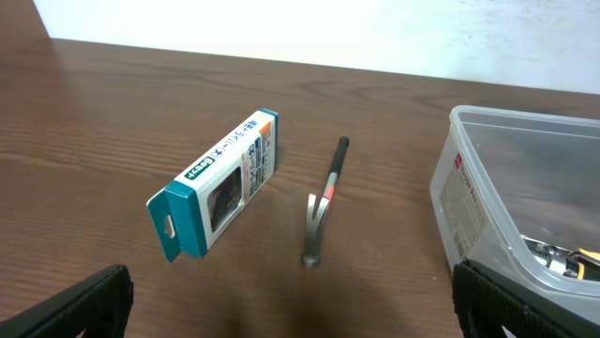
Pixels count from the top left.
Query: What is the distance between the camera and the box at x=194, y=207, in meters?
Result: About 0.224 m.
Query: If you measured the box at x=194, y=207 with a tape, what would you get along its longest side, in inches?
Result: About 5.7 in.
